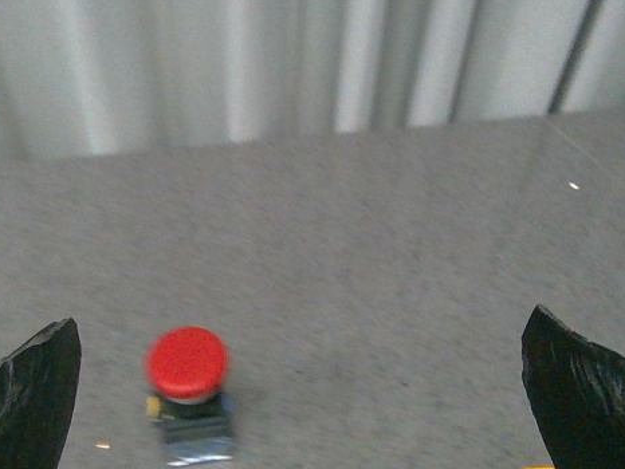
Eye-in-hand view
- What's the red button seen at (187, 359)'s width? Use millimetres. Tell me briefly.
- 36mm, roughly.
